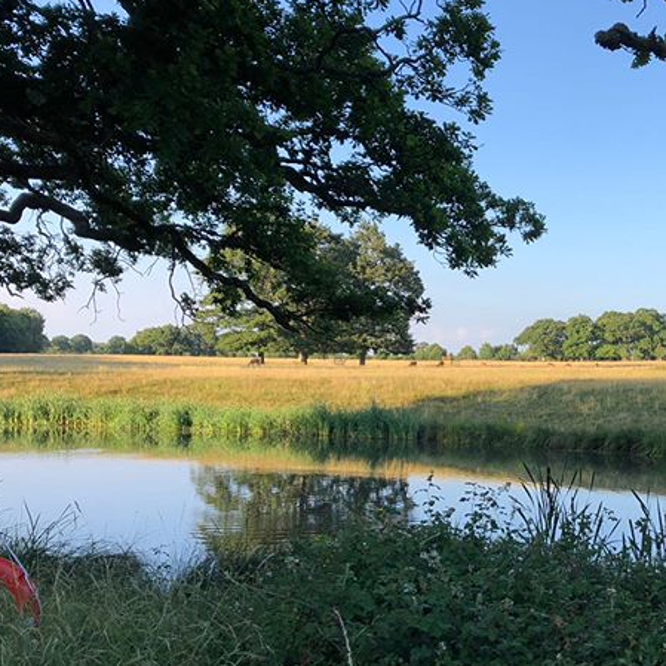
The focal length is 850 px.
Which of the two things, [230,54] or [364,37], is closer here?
[230,54]

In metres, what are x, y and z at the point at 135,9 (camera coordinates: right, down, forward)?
(-1.71, -2.80, 7.61)

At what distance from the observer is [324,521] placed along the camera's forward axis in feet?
44.5

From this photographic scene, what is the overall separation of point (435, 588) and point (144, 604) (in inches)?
89.4

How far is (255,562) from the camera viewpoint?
883 cm

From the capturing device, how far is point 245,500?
16.0m

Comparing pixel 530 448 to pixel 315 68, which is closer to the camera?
pixel 315 68

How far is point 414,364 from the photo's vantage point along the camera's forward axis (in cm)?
6874

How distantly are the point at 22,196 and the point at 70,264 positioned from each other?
2.93 metres

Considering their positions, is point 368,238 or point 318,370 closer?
point 318,370

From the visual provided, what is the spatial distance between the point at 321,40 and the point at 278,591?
5781 millimetres

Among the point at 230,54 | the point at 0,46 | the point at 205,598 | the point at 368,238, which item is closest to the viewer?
the point at 205,598

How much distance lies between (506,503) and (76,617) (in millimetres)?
7640

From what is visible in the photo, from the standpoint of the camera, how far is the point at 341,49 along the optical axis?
28.8 feet

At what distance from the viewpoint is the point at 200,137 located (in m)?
7.19

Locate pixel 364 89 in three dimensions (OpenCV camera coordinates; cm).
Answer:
(32, -244, 867)

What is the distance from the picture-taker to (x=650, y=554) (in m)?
5.81

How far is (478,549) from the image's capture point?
16.3 ft

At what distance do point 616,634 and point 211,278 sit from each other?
776 centimetres

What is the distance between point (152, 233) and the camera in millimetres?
9626

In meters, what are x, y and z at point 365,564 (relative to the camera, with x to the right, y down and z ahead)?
(0.19, 1.32, 4.74)

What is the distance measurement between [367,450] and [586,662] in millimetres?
21930

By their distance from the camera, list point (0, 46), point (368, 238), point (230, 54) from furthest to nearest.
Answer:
1. point (368, 238)
2. point (0, 46)
3. point (230, 54)
